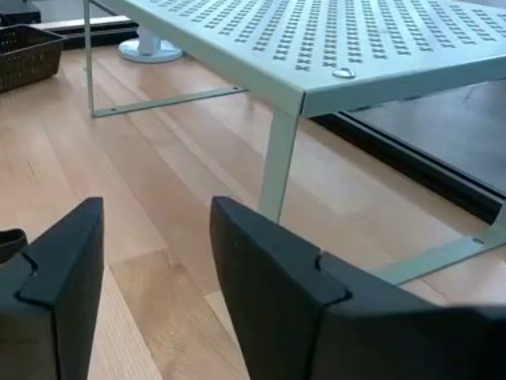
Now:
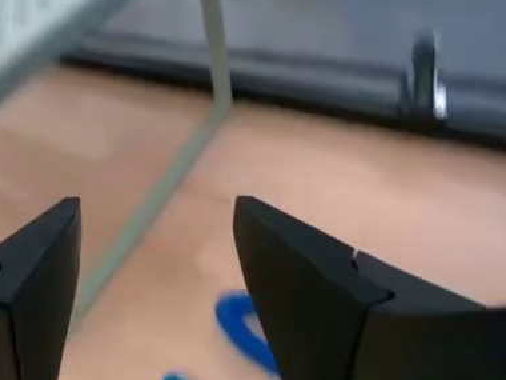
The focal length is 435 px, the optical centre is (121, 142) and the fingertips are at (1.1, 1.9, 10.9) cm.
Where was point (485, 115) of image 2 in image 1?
out of view
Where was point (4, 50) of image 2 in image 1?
[401, 65]
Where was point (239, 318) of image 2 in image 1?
out of view
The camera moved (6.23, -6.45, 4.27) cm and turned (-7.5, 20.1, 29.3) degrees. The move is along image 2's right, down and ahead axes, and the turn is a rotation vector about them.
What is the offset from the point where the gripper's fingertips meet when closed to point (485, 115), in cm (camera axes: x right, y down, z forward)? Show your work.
Match in image 1: out of view, so can't triangulate
Depth by eye ≈ 26.7 cm
Right of the camera ≈ 22.6 cm
Down from the camera ≈ -1.7 cm
Offset = (right, down, depth) − fingertips = (22.6, -1.7, 26.7) − (1.1, 1.9, 10.9) = (21.5, -3.6, 15.8) cm
Between the fingers? no
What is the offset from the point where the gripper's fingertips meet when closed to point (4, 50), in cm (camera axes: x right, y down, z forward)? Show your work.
Match in image 1: (401, 65)
Lens distortion: small
Without the rotation = (401, 65) rotated by (7.5, -20.1, -29.3) degrees = (154, -63)
Disparity in x = 154 − 4 = 150 px
Pixels from centre = 154 − 121 = 33 px
Depth = (focal length × move right − pixels from centre × move ahead) ÷ disparity = (435 × 6.23 − 33 × 4.27) ÷ 150 = (2710.05 − 140.91) ÷ 150 = 2569.14 ÷ 150 = 17.1 cm
Right of the camera = (x − centre x) × depth ÷ focal length = (4 − 121) × 17.1 ÷ 435 = -4.6 cm
Down from the camera = (y − centre y) × depth ÷ focal length = (50 − 142) × 17.1 ÷ 435 = -3.6 cm
Offset = (right, down, depth) − fingertips = (-4.6, -3.6, 17.1) − (1.1, 1.9, 10.9) = (-5.7, -5.5, 6.2) cm
Between the fingers? no
